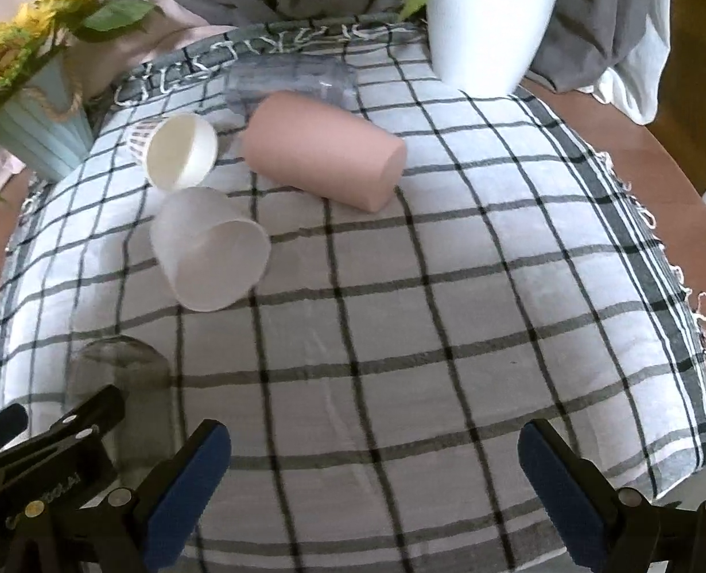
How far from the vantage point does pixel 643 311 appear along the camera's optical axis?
0.684 feet

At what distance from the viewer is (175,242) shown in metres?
0.19

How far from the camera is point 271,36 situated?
39.6 cm

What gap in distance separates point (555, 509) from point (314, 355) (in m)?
0.16

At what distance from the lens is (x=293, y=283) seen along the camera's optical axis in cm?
23.7

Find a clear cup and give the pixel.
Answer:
(291, 82)

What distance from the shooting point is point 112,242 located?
0.27 m

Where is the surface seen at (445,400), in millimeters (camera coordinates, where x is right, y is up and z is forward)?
(53, -66, 193)

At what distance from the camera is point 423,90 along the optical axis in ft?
1.15

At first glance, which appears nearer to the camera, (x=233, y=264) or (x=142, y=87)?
(x=233, y=264)

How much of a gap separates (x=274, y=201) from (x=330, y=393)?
15.9 cm

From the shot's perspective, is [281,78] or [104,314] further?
[281,78]

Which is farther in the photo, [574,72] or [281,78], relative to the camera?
[574,72]

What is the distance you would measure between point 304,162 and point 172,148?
0.434ft

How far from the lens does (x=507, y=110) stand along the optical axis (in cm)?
33.0

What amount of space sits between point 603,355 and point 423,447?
0.14 metres

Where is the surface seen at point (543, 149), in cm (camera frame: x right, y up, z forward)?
(18.5, 14.0, 29.6)

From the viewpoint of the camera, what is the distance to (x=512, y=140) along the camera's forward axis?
0.30 m
